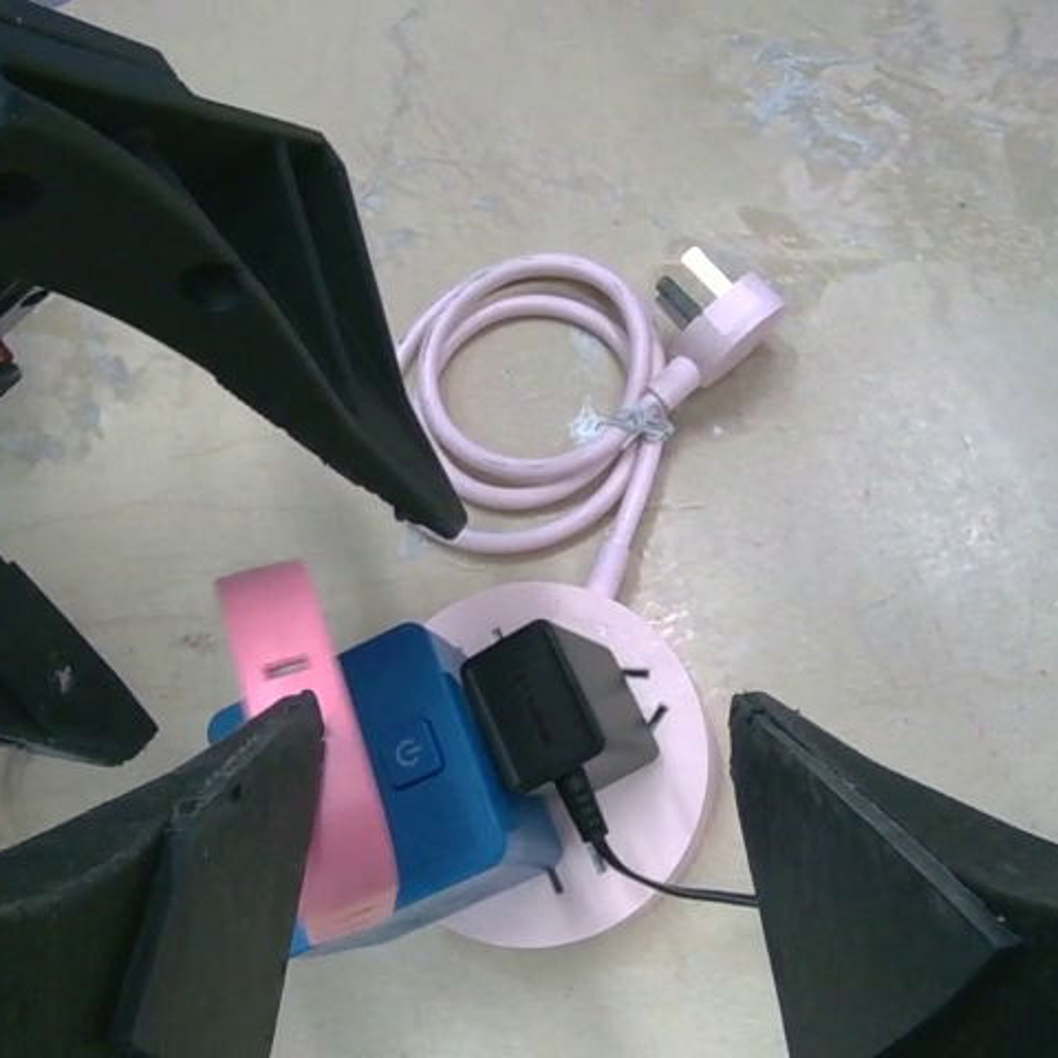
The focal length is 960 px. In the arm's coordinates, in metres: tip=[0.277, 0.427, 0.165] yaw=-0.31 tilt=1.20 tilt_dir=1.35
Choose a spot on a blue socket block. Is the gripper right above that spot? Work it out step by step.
Blue socket block: pixel (470, 832)
Going straight down, the gripper lands at: (599, 778)
Offset right in the picture ≈ -0.022 m
Offset up in the picture ≈ -0.014 m
Picture right, in the arm's axes = (cos(yaw), sin(yaw)) = (cos(-0.31), sin(-0.31)) = (0.952, -0.305)
Picture up, in the arm's axes = (-sin(yaw), cos(yaw)) = (0.305, 0.952)
Move = offset right × picture right + offset up × picture up = -0.022 × (0.952, -0.305) + (-0.014) × (0.305, 0.952) = (-0.025, -0.007) m
Target = tip + move = (0.277, 0.427) + (-0.025, -0.007) = (0.252, 0.420) m
Distance to move = √((-0.025)² + (-0.007)²) = 0.026 m
Lined up (within 0.02 m)? 0.026 ≥ 0.02, so no
